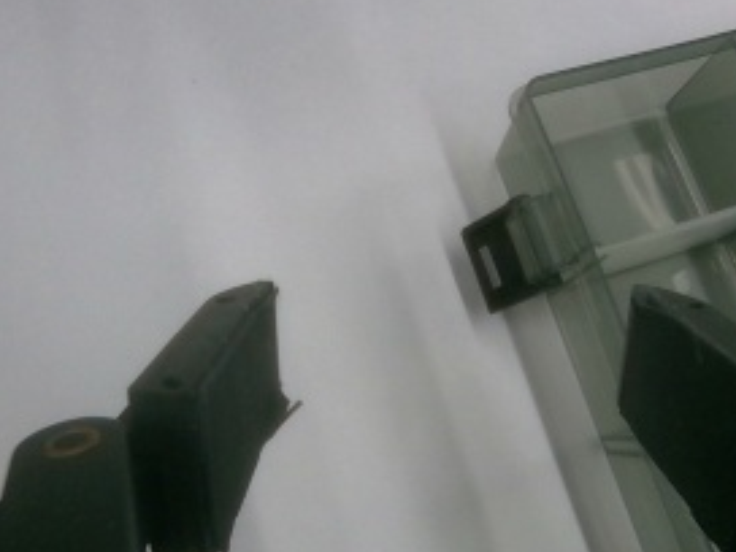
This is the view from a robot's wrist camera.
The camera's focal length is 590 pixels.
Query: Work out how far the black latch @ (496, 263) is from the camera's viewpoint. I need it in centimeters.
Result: The black latch @ (496, 263) sits about 16.7 centimeters away.
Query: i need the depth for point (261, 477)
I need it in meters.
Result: The depth is 0.165 meters.
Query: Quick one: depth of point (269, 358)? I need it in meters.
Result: Depth: 0.093 meters.
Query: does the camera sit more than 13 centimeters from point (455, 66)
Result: yes
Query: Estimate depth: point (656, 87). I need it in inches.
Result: About 6.8 inches from the camera.
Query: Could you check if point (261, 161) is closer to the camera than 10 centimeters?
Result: no
